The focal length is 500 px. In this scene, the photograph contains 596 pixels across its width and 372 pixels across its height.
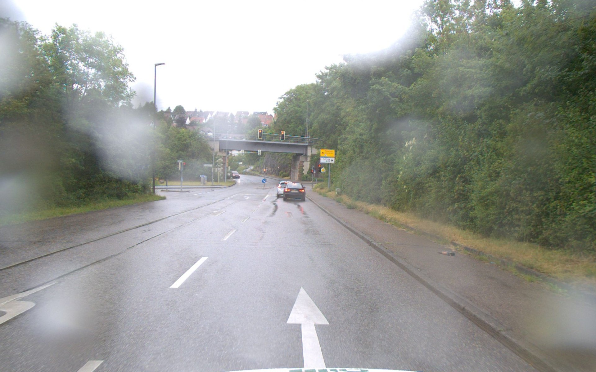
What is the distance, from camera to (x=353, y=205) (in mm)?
31614

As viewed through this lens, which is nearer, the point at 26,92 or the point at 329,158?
the point at 26,92

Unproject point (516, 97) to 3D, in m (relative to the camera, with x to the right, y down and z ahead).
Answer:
(6.24, -2.40, 14.66)

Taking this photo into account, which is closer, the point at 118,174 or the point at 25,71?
the point at 25,71

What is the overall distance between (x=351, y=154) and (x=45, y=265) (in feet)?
105

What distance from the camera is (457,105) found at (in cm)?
1903

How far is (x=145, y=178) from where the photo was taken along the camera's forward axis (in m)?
37.8

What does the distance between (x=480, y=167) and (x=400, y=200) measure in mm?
9341

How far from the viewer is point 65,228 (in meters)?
15.3

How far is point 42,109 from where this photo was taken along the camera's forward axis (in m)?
24.4

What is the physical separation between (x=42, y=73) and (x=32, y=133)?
8.39ft

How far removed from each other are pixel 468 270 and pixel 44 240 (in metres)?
10.0

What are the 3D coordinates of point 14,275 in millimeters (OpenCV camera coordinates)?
(-4466, 1367, 7770)

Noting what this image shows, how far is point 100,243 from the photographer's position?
11977mm

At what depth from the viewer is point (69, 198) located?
24.4 metres

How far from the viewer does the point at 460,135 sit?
1685 centimetres

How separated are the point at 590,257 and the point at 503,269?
155cm

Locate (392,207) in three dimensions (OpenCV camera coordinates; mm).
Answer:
(4571, 1187, 25482)

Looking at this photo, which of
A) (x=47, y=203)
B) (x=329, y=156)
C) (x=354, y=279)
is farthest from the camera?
(x=329, y=156)

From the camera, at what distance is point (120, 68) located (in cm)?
2385

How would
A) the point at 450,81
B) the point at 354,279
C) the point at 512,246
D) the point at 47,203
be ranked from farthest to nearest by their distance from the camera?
the point at 47,203
the point at 450,81
the point at 512,246
the point at 354,279

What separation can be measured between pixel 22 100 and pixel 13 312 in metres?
19.7
